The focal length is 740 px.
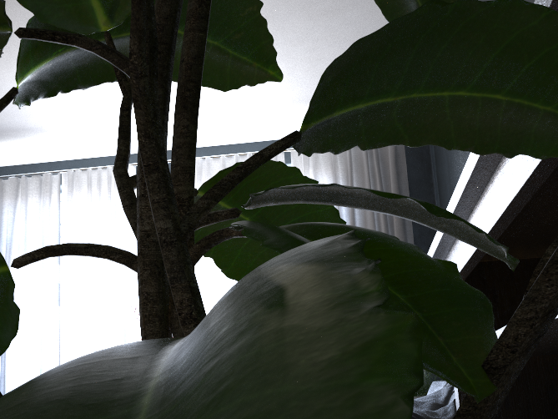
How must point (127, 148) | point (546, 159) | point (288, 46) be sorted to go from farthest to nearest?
point (288, 46) → point (546, 159) → point (127, 148)

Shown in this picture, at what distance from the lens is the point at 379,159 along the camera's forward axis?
6107 millimetres

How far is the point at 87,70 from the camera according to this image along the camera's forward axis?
64 cm

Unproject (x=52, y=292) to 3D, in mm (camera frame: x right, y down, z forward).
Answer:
(-1915, 700, 6163)

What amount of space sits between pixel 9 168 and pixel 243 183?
6.56 meters

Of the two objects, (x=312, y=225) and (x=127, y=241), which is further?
(x=127, y=241)

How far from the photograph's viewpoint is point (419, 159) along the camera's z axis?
625 centimetres

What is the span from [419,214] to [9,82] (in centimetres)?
524

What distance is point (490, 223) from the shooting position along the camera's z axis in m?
1.59

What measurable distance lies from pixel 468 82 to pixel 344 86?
8 cm

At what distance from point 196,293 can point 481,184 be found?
1.34 meters

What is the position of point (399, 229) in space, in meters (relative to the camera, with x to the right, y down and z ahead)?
(0.95, 0.16, 5.90)

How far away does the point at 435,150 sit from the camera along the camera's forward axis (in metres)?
5.93

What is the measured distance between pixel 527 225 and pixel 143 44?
6.02 feet

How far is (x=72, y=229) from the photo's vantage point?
624 cm

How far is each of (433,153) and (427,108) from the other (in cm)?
580

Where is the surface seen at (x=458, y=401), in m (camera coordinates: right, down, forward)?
(0.57, 0.61, 2.34)

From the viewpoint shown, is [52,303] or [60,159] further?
[60,159]

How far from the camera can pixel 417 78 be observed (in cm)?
40

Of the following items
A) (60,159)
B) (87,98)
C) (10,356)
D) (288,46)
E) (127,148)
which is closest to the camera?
(127,148)

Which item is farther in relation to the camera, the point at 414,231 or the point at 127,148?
the point at 414,231

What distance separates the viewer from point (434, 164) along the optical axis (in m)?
6.05

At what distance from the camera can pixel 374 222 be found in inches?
233
